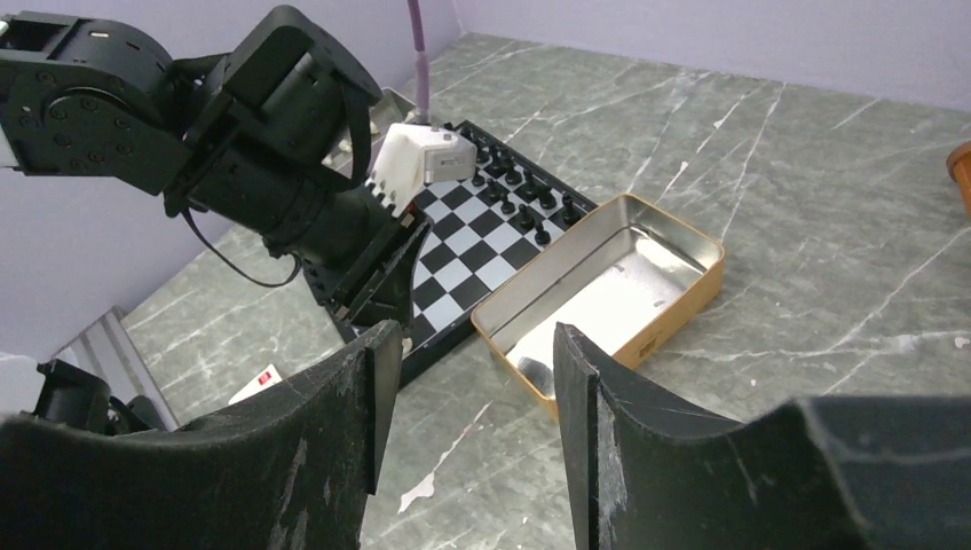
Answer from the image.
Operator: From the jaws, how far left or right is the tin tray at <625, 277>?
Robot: My estimate is 5.0 in right.
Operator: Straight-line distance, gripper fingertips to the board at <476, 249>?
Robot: About 14.6 in.
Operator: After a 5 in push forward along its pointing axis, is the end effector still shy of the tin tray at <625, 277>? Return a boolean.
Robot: true
